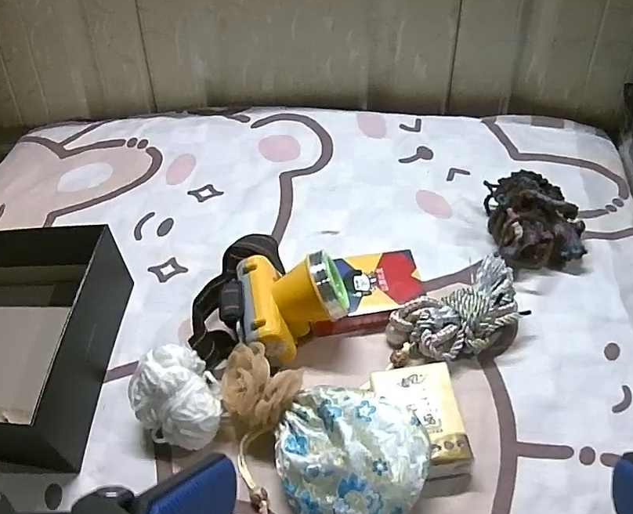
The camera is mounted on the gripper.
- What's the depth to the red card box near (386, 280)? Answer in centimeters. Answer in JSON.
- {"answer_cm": 45.0}
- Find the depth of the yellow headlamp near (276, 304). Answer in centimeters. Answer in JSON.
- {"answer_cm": 40.7}
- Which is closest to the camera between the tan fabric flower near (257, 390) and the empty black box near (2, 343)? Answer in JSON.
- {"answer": "tan fabric flower"}
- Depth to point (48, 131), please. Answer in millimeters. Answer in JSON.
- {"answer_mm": 680}
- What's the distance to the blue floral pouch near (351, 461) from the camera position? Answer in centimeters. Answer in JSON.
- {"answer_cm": 32.3}
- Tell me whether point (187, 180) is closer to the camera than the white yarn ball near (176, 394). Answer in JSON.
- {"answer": false}
